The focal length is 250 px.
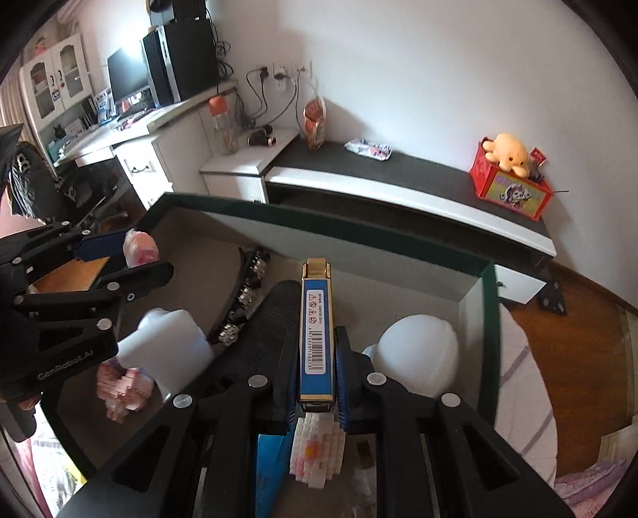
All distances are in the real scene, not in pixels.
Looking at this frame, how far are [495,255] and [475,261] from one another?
83.6cm

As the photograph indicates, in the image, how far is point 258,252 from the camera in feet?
0.65

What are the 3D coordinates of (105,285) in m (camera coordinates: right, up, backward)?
(-0.111, -0.006, -0.095)

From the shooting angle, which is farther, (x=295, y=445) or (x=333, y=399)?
(x=295, y=445)

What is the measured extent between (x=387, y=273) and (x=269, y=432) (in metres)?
0.14

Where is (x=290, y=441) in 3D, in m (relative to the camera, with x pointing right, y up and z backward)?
(-0.013, -0.094, -0.113)

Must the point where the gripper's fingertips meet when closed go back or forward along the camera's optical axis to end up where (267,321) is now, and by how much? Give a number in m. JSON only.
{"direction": "forward", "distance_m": 0.034}

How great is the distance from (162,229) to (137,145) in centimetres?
76.4

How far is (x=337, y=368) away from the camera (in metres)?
0.09

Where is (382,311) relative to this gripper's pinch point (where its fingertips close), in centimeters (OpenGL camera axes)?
(4.9, 0.8, -4.8)

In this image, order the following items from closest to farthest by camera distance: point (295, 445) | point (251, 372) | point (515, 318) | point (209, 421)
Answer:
point (209, 421), point (295, 445), point (251, 372), point (515, 318)

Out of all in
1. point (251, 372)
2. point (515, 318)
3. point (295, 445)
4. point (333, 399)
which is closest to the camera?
point (333, 399)

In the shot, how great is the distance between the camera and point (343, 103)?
0.85 m

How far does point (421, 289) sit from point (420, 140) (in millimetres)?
974

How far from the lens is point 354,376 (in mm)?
79

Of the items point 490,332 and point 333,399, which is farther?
point 490,332

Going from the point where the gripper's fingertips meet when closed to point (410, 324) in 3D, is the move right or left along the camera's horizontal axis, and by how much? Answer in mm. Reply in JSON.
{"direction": "right", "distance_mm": 43}

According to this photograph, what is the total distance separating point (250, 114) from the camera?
98.1 centimetres

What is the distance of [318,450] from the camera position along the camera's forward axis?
0.327 ft

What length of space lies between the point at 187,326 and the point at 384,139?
1.07 m

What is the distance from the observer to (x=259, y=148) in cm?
90.8

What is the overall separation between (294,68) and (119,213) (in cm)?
154.5

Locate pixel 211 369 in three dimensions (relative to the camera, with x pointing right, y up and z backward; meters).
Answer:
(-0.068, -0.063, -0.143)

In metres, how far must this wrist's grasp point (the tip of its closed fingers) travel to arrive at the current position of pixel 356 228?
0.08

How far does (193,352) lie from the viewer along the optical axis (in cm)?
13.2

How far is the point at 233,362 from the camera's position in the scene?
0.473 ft

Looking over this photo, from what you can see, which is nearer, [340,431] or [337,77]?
[340,431]
